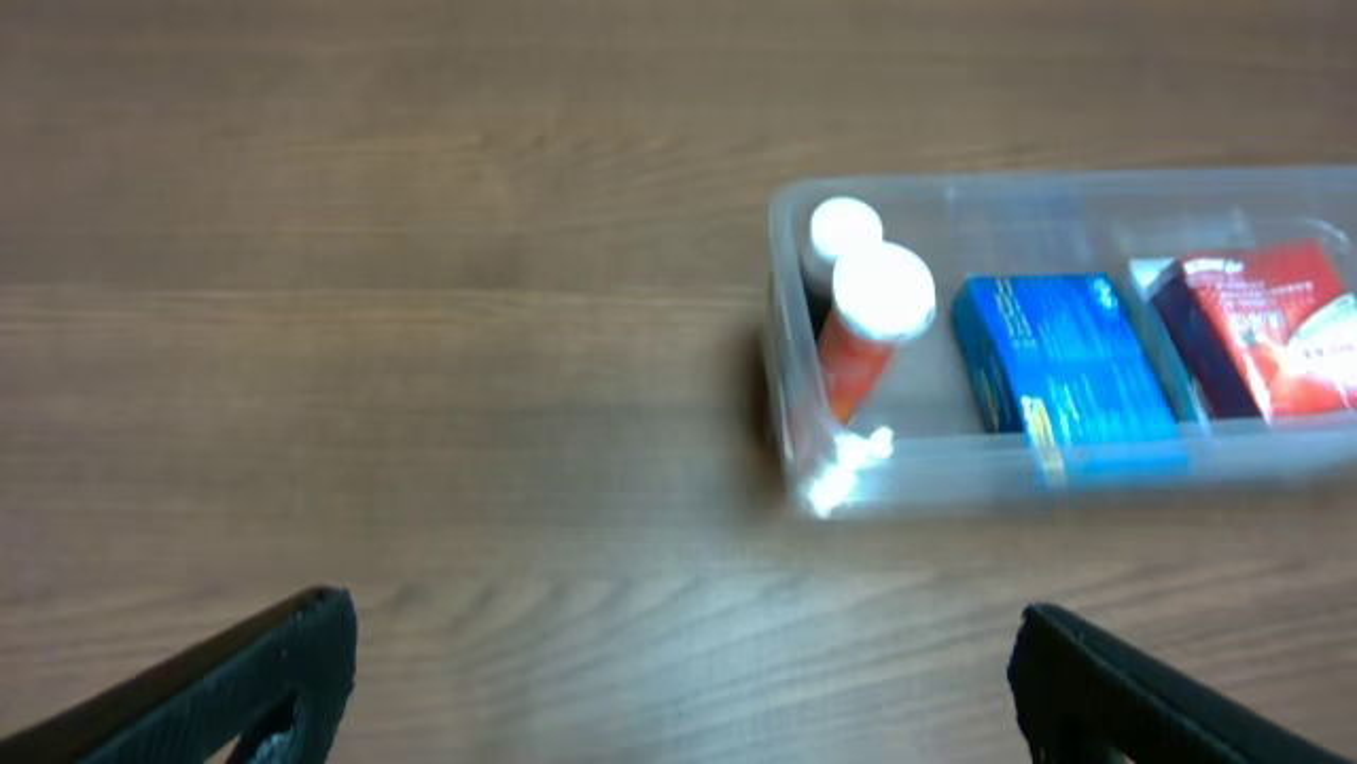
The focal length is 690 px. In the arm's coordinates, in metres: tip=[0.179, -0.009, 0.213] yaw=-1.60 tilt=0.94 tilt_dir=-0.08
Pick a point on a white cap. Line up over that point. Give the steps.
White cap: at (883, 276)
Spot straight below the gripper: (639, 705)
Gap right in the image ≈ 0.074 m
Gap up in the image ≈ 0.125 m
Image right, in the arm's axes = (cos(yaw), sin(yaw)) = (cos(-1.60), sin(-1.60)) = (-0.029, -1.000)
Image up, in the arm's axes = (-sin(yaw), cos(yaw)) = (1.000, -0.029)
Move = gap right × image right + gap up × image up = 0.074 × (-0.029, -1.000) + 0.125 × (1.000, -0.029) = (0.123, -0.078) m
Target = tip + move = (0.179, -0.009) + (0.123, -0.078) = (0.302, -0.087) m
Distance to move = √(0.123² + (-0.078)²) = 0.146 m
Lined up before moving (within 0.02 m)? 0.146 ≥ 0.02, so no
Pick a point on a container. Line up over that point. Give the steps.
Container: at (912, 463)
Spot straight below the gripper: (639, 705)
Gap right in the image ≈ 0.094 m
Gap up in the image ≈ 0.076 m
Image right, in the arm's axes = (cos(yaw), sin(yaw)) = (cos(-1.60), sin(-1.60)) = (-0.029, -1.000)
Image up, in the arm's axes = (-sin(yaw), cos(yaw)) = (1.000, -0.029)
Move = gap right × image right + gap up × image up = 0.094 × (-0.029, -1.000) + 0.076 × (1.000, -0.029) = (0.073, -0.096) m
Target = tip + move = (0.179, -0.009) + (0.073, -0.096) = (0.252, -0.105) m
Distance to move = √(0.073² + (-0.096)²) = 0.121 m
Lined up before moving (within 0.02 m)? 0.121 ≥ 0.02, so no
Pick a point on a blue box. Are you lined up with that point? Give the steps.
Blue box: at (1063, 372)
Spot straight below the gripper: (639, 705)
Gap right in the image ≈ 0.205 m
Gap up in the image ≈ 0.151 m
Image right, in the arm's axes = (cos(yaw), sin(yaw)) = (cos(-1.60), sin(-1.60)) = (-0.029, -1.000)
Image up, in the arm's axes = (-sin(yaw), cos(yaw)) = (1.000, -0.029)
Move = gap right × image right + gap up × image up = 0.205 × (-0.029, -1.000) + 0.151 × (1.000, -0.029) = (0.145, -0.209) m
Target = tip + move = (0.179, -0.009) + (0.145, -0.209) = (0.324, -0.218) m
Distance to move = √(0.145² + (-0.209)²) = 0.254 m
Lined up (within 0.02 m)? 0.254 ≥ 0.02, so no
